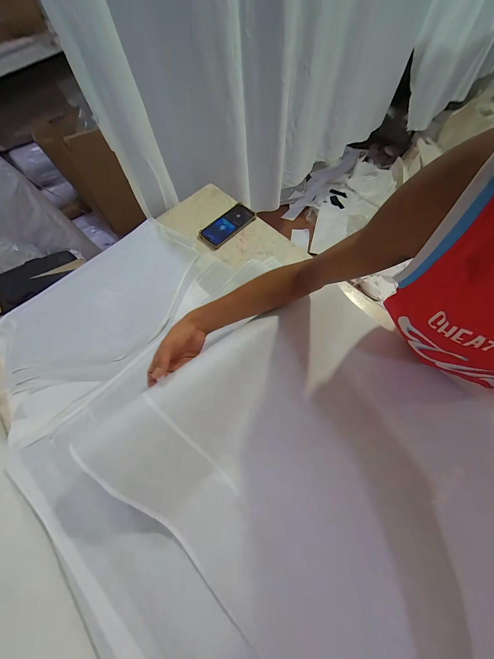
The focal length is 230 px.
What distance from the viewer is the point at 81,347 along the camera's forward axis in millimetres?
551

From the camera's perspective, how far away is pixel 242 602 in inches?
14.03

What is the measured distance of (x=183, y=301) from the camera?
585mm

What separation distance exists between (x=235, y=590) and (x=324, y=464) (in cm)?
23.9

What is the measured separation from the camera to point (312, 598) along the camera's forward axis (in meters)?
0.369

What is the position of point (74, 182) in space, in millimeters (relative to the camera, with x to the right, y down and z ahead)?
(-884, -756, 1179)

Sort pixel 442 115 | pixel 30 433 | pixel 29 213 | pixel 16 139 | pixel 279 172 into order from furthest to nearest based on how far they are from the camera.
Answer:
1. pixel 442 115
2. pixel 16 139
3. pixel 279 172
4. pixel 29 213
5. pixel 30 433

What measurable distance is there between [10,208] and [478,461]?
5.098ft

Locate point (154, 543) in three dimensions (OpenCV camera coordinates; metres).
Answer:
(-0.157, 0.365, 0.391)

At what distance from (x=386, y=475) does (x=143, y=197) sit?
0.901m

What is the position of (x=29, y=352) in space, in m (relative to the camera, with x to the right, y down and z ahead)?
(-0.516, 0.055, 0.545)

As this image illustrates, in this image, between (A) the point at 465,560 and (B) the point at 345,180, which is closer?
(A) the point at 465,560

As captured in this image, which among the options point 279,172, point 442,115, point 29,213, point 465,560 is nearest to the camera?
point 465,560

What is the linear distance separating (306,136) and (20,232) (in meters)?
1.303

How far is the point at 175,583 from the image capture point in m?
0.367

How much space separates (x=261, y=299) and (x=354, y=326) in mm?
226

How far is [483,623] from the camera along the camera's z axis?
33.7 cm

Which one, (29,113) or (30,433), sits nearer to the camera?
(30,433)

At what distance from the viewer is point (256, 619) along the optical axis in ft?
1.151

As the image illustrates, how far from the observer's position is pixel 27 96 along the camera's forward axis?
112.2 centimetres

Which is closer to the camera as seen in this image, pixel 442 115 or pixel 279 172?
pixel 279 172

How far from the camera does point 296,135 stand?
3.448 feet

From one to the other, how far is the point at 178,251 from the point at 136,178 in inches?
8.74
